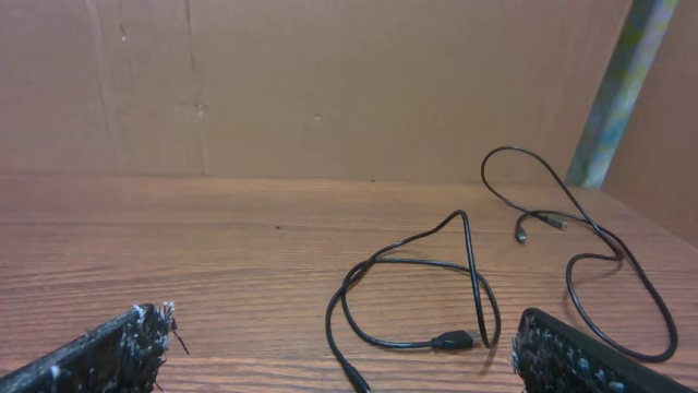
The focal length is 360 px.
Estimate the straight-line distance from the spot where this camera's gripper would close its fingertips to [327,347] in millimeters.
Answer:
232

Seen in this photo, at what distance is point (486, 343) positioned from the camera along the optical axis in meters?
0.307

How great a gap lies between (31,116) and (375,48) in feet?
1.843

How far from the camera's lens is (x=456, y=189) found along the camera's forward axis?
0.625 m

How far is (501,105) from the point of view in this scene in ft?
1.952

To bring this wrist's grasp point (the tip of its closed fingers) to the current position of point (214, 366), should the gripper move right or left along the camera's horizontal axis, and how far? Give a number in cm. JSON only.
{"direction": "left", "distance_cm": 10.6}

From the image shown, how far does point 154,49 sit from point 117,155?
193 mm

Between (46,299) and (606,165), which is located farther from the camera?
(606,165)

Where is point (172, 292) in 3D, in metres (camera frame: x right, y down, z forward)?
(-0.175, 0.098, 0.356)

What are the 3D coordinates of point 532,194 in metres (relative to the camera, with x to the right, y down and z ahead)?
(0.328, 0.000, 0.619)

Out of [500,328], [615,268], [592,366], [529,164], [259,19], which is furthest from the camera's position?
[529,164]

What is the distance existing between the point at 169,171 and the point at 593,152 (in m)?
0.780

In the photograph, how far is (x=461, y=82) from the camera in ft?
1.889

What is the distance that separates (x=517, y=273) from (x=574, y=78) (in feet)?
1.234

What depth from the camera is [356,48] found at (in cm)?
54.7

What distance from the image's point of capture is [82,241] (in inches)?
16.75

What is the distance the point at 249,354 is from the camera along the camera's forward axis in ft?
0.969

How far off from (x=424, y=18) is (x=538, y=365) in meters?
0.549

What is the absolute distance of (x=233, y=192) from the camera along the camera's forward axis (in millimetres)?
567

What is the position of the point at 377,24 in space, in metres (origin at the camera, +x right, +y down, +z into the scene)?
(0.049, -0.258, 0.534)

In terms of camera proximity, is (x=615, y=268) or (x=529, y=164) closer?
(x=615, y=268)

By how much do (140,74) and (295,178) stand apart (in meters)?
0.291

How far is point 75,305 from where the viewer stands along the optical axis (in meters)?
0.333

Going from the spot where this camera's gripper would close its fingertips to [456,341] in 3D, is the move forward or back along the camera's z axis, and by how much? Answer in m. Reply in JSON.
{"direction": "forward", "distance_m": 0.215}

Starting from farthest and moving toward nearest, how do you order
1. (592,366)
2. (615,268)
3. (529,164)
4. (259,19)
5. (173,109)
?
(529,164) → (173,109) → (259,19) → (615,268) → (592,366)

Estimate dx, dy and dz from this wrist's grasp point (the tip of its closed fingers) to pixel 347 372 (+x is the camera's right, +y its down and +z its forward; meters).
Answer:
(0.001, 0.108, 0.189)

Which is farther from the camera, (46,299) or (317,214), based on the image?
(317,214)
